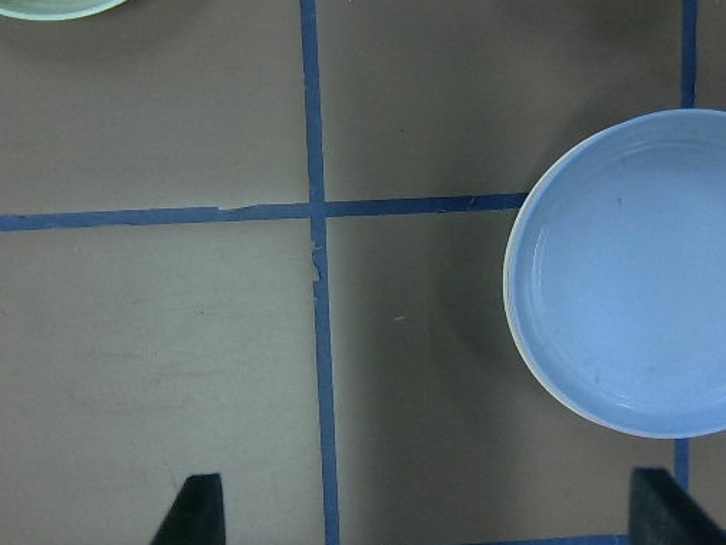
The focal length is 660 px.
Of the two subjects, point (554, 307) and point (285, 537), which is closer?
point (554, 307)

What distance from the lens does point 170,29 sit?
41.9 centimetres

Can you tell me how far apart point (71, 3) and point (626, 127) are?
1.137 feet

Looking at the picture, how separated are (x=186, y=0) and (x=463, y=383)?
12.16 inches

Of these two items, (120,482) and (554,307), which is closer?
(554,307)

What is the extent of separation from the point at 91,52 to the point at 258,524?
1.096 ft

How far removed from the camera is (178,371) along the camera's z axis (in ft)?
1.490

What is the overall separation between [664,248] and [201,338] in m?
0.312

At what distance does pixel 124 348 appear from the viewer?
17.80 inches

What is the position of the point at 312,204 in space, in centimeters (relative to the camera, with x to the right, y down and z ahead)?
(-3.3, -4.5, 43.7)

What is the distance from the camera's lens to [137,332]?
1.477ft

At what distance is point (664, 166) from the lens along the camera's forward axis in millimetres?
416

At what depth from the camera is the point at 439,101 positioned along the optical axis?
0.426 m

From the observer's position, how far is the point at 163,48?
42.1cm

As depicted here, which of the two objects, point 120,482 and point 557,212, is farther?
point 120,482

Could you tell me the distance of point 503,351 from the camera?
0.452 m

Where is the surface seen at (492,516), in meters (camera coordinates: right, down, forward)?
(0.090, 0.170, 0.468)

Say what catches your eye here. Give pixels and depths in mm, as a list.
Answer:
- blue plate (669, 273): 434 mm
